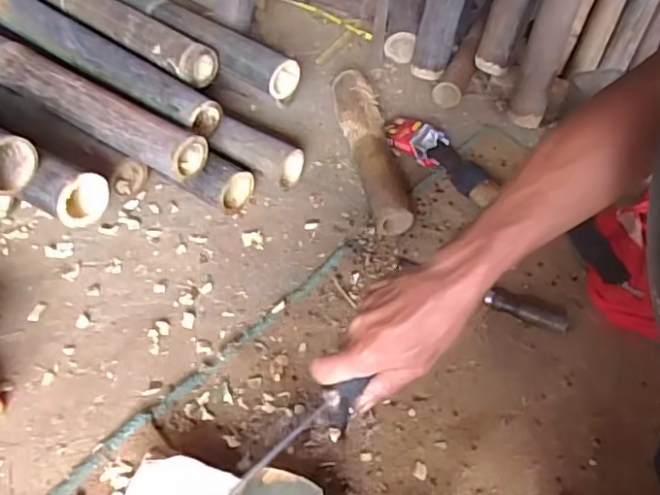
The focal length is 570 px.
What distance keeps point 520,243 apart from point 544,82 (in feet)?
1.985

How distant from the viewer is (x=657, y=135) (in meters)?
0.418

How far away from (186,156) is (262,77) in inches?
7.58

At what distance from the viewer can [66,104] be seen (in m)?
0.812

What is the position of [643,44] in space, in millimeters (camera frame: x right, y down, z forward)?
(588, -382, 1010)

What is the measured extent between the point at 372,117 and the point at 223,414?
0.512 m

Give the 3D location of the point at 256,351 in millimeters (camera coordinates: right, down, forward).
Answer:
(-86, 123, 694)

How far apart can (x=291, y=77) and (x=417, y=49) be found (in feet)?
0.921

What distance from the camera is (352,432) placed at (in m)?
0.634

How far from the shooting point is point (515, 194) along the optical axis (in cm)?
45.4

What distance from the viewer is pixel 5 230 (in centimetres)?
81.2

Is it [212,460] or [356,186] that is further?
[356,186]

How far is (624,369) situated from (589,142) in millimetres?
379

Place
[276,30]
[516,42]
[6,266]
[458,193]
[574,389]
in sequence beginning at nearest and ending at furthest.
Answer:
[574,389] → [6,266] → [458,193] → [516,42] → [276,30]

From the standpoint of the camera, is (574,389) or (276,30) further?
(276,30)

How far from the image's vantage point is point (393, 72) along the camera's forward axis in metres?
1.081

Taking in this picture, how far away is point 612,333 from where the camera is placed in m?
0.716

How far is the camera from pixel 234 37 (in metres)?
0.893

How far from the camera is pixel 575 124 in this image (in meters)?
0.437

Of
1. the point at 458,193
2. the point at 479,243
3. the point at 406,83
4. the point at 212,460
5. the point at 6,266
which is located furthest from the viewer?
the point at 406,83

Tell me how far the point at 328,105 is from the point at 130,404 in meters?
0.609

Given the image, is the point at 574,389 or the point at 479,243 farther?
the point at 574,389

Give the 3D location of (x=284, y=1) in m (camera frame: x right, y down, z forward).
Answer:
(-0.100, -0.553, 1.250)
